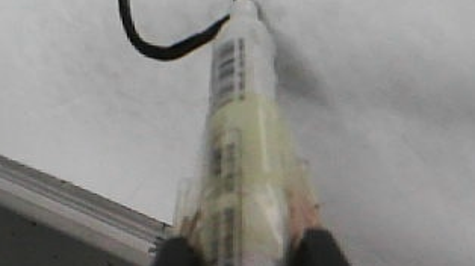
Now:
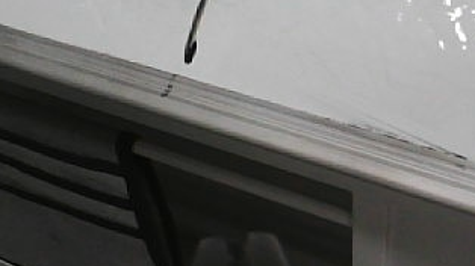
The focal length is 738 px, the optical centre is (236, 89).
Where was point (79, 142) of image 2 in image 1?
hidden
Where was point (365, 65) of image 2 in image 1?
out of view
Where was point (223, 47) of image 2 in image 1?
hidden
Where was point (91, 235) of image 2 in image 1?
hidden
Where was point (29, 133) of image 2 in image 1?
hidden
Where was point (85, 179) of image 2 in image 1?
hidden
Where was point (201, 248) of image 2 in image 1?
on the gripper
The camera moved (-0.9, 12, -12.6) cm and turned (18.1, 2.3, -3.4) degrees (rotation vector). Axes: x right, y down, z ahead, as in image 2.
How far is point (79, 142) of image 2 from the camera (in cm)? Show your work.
Same point in image 1: hidden, so can't triangulate
Depth: about 49.0 cm
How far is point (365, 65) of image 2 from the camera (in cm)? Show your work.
Same point in image 1: out of view, so can't triangulate
Depth: about 30.1 cm
